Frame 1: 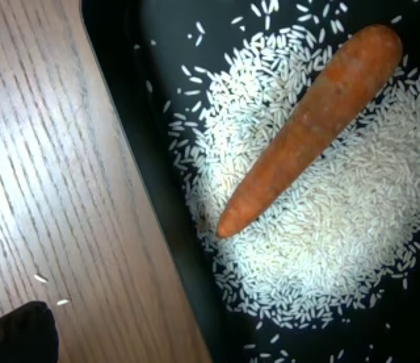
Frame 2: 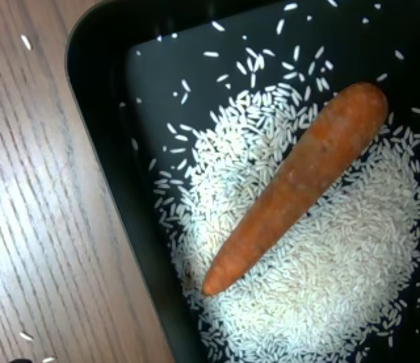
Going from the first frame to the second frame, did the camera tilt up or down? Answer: Up.
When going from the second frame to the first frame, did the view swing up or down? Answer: Down.
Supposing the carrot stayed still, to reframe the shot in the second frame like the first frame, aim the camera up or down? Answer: Down.
